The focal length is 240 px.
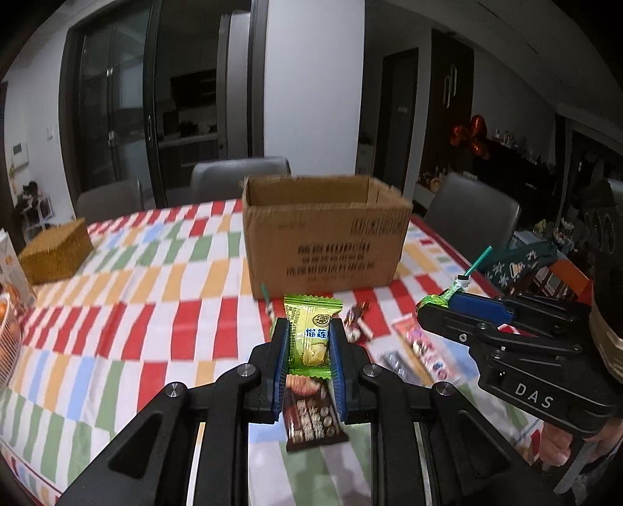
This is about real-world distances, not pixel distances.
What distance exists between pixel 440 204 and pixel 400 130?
8.185 ft

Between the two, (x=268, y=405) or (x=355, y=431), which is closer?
(x=268, y=405)

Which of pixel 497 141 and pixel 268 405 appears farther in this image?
pixel 497 141

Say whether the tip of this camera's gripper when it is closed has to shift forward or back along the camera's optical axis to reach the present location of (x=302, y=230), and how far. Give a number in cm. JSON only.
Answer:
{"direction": "forward", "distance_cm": 17.0}

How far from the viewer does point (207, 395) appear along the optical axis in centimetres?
7.0

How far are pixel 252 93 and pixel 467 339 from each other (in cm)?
149.1

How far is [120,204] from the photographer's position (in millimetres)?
654

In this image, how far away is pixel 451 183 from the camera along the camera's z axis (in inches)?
31.74

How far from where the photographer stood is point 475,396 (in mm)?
220

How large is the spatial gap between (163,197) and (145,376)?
5.175 ft

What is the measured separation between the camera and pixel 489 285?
0.404 meters

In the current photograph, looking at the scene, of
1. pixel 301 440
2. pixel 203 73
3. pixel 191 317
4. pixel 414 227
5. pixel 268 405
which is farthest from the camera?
pixel 203 73

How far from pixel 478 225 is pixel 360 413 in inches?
35.80

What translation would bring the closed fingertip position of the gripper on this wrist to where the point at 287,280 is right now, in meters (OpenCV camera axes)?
(-0.031, -0.012, 0.215)

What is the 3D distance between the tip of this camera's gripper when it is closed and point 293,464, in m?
0.167

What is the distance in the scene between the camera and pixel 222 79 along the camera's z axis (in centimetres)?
118.2

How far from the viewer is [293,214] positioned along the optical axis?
0.933 feet

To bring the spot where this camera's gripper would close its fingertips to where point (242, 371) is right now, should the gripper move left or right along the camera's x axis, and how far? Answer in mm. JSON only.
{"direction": "left", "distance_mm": 24}

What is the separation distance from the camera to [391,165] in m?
3.104

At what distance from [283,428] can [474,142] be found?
9.844 feet

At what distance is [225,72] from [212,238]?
1432 mm

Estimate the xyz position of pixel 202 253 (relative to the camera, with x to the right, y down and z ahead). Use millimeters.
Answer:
(-221, -22, 465)

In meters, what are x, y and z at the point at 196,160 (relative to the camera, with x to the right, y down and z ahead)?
(-1.613, -1.497, 2.926)

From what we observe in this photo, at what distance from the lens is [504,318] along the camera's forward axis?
0.117m

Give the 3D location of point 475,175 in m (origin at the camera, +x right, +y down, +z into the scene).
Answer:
(1.984, -1.057, 2.194)

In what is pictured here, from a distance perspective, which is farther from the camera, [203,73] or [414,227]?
[203,73]

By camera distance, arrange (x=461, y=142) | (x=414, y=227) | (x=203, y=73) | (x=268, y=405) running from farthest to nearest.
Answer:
1. (x=203, y=73)
2. (x=461, y=142)
3. (x=414, y=227)
4. (x=268, y=405)
